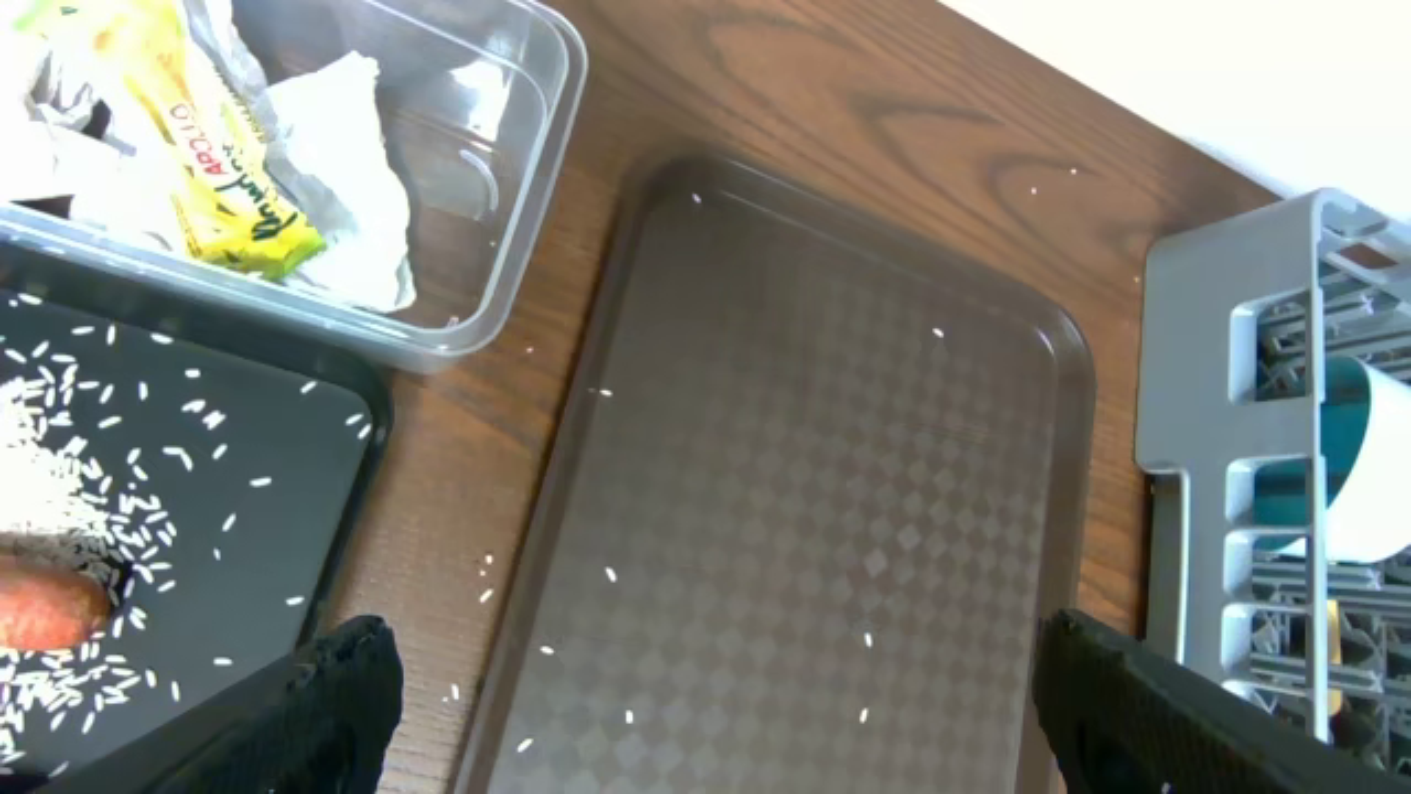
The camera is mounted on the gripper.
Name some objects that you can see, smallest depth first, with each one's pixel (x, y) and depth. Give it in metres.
1. reddish brown food item: [40, 607], 0.230 m
2. yellow plastic wrapper: [230, 212], 0.250 m
3. white crumpled tissue: [327, 151], 0.276 m
4. black tray: [263, 448], 0.279 m
5. clear plastic container: [477, 100], 0.299 m
6. teal and white cup: [1365, 413], 0.355 m
7. brown serving tray: [808, 514], 0.360 m
8. gray dish rack: [1244, 314], 0.417 m

